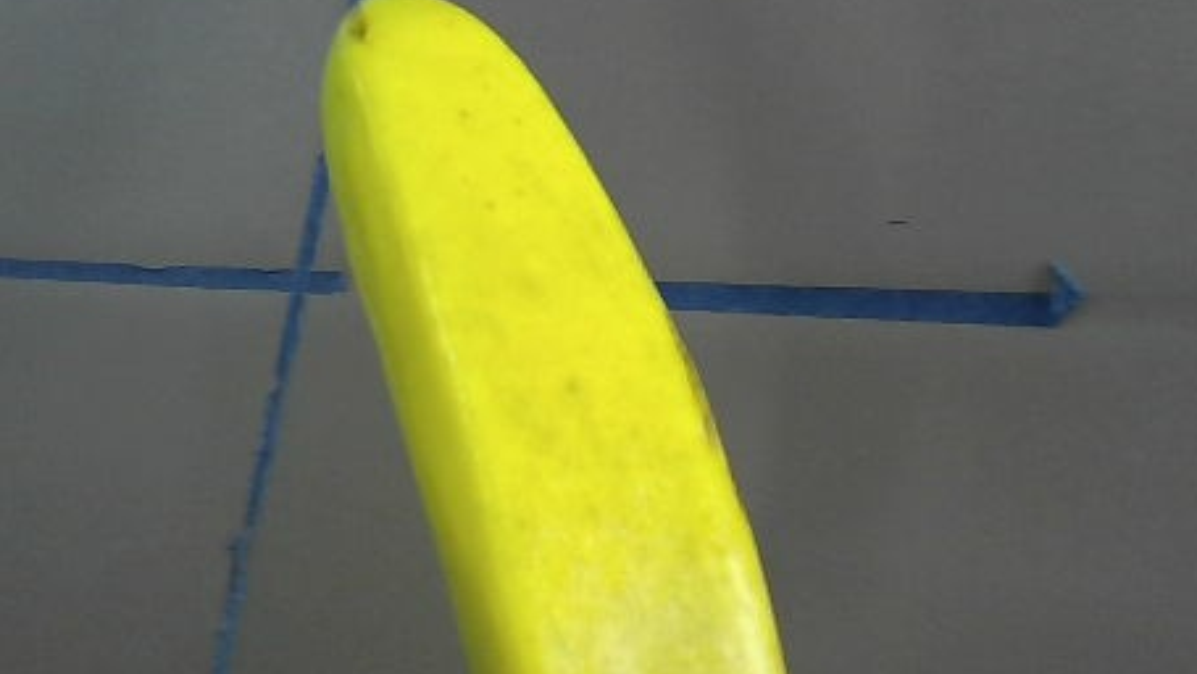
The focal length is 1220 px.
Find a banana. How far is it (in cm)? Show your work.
Position in the image: (598, 551)
Opposite edges: (415, 478), (704, 396)
Apparent span = √((704 − 415)² + (478 − 396)²) = 300 px
Physical span ≈ 3.5 cm
Depth = focal length × physical span ÷ apparent span = 1220 × 3.5 ÷ 300 = 14.2 cm
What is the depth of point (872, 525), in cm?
36.7
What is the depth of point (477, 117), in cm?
16.1
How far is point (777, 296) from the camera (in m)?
0.406
